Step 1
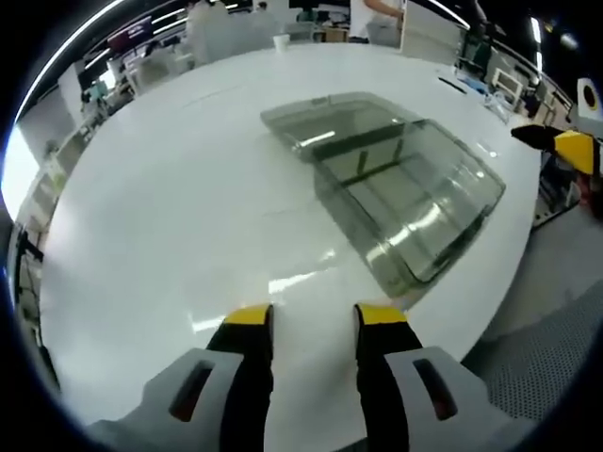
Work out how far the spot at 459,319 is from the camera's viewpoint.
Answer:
112 mm.
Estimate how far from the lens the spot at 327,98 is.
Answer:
237 mm.
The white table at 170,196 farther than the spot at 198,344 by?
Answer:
76 mm.
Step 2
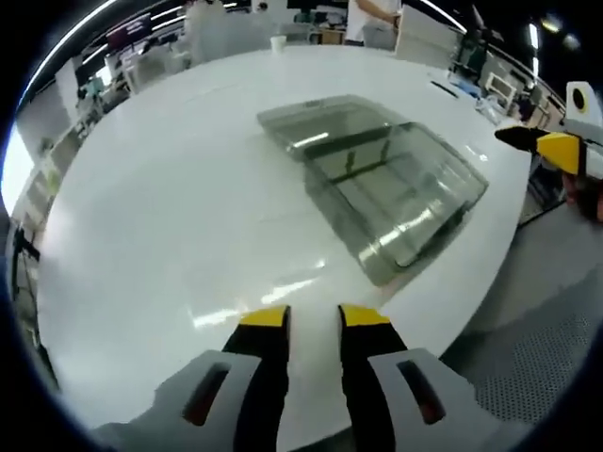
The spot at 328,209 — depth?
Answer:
180 mm.
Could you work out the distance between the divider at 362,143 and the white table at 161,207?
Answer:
230 mm.
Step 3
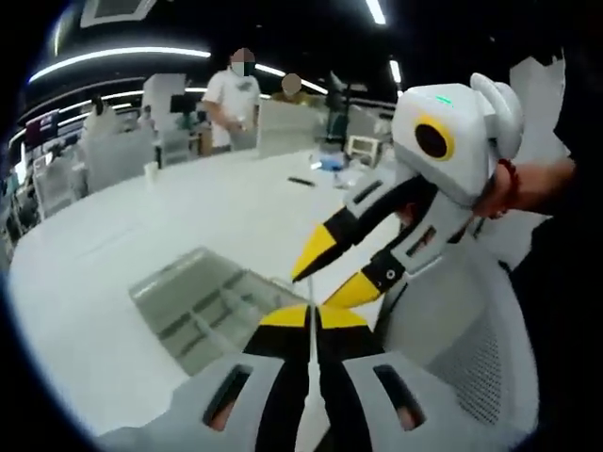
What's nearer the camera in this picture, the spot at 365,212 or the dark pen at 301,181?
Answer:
The spot at 365,212.
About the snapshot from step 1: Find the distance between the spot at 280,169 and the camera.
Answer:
199 mm.
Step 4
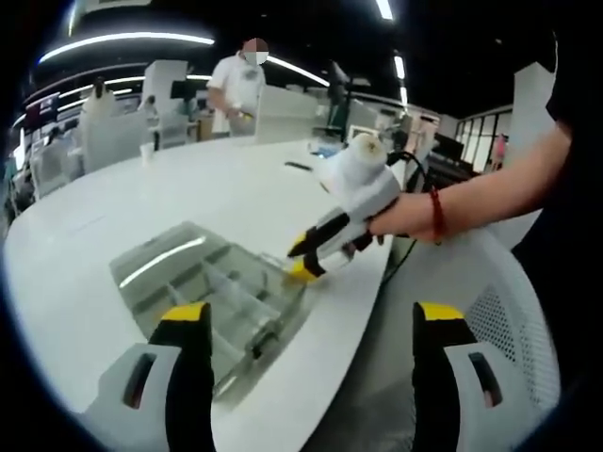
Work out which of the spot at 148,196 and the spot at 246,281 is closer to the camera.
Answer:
The spot at 246,281.
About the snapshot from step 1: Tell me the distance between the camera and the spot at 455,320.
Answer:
112 mm.
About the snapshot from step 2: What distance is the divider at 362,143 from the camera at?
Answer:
185 mm.
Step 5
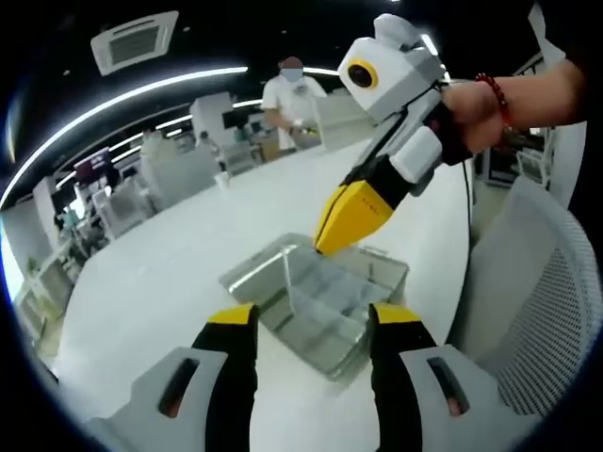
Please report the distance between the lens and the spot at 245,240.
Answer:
448 mm.
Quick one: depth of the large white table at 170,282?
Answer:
342 mm.
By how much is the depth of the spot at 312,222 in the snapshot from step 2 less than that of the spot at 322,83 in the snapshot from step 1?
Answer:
167 mm.
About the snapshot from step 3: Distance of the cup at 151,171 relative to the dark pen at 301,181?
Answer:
687 mm.
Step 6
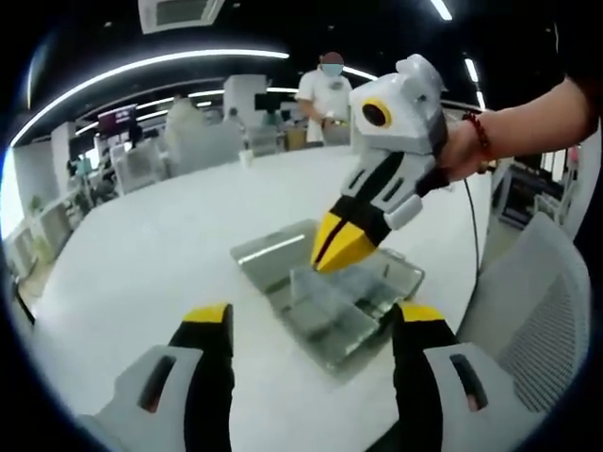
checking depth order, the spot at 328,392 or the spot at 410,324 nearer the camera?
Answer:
The spot at 410,324.
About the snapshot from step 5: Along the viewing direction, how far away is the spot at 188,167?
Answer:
1096 mm.
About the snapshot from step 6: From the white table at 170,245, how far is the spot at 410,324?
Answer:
445 mm.
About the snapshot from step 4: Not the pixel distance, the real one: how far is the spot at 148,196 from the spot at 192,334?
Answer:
502 mm.
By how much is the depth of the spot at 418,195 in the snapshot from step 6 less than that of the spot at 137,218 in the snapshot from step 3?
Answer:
282 mm.
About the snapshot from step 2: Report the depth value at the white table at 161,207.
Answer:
180 mm.
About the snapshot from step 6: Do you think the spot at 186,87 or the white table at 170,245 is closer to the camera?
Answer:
The white table at 170,245.
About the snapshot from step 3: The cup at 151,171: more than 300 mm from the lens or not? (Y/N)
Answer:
Y.
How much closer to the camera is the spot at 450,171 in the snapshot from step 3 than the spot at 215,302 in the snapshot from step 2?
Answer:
39 mm.
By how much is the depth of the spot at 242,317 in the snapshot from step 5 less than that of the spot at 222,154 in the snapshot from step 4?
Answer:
722 mm.
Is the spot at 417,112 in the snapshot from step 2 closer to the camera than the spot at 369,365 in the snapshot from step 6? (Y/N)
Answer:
N.
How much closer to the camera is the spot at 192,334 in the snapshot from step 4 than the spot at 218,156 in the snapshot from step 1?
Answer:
146 mm.
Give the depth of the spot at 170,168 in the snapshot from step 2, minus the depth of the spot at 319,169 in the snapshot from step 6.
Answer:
-641 mm.
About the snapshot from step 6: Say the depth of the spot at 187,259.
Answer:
317 mm.
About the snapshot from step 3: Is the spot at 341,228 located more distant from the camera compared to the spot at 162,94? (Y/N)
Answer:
N.
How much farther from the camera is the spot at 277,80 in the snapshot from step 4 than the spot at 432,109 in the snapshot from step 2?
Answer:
3694 mm.
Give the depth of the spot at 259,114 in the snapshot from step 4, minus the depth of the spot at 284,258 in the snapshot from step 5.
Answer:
677 mm.
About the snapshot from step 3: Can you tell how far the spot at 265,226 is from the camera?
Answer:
466 mm.
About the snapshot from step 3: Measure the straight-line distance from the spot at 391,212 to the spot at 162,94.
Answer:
5379 mm.
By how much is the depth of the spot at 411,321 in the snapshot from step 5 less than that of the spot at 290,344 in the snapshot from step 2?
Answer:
40 mm.
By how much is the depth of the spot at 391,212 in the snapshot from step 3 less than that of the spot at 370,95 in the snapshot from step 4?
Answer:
4366 mm.
